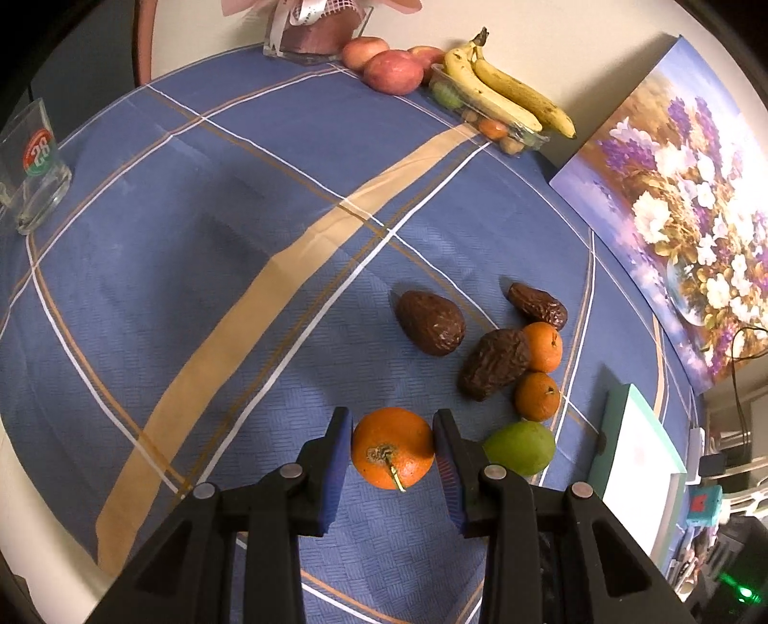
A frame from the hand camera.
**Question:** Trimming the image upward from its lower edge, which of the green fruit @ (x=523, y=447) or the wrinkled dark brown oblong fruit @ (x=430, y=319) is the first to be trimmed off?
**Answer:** the green fruit

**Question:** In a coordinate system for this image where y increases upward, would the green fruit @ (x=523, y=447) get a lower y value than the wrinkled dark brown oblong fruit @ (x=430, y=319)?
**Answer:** yes

